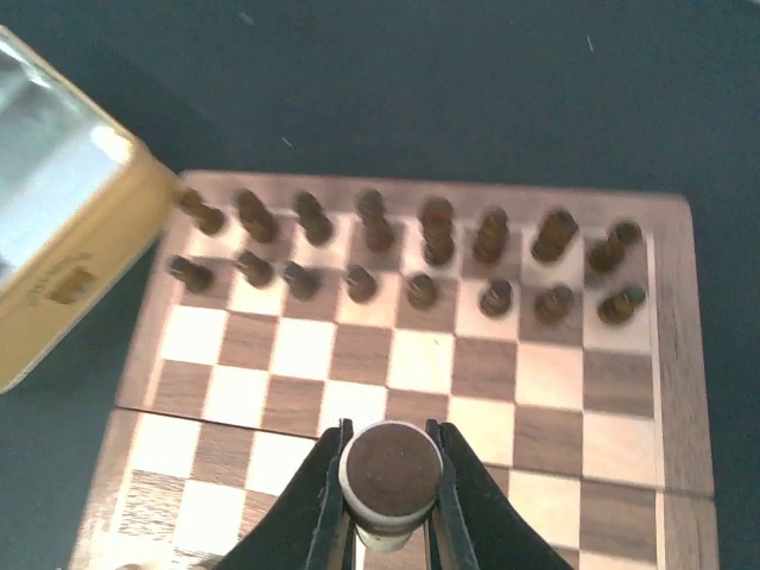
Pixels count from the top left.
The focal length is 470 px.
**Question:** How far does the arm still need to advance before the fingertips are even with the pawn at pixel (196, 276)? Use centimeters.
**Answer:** About 15.3 cm, forward only.

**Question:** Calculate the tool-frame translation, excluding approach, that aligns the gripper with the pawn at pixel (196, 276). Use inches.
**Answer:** Shift 4.0 in to the left and 1.3 in down.

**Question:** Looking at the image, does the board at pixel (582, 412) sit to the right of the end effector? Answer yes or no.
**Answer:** Yes

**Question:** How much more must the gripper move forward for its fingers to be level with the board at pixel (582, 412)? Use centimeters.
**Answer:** About 9.6 cm along the axis.

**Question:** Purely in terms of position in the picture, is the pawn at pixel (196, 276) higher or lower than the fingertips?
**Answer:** The pawn at pixel (196, 276) is higher in the picture.

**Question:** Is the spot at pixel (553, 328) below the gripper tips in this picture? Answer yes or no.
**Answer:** No.

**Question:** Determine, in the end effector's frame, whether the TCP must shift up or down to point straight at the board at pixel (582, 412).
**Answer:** Go down.

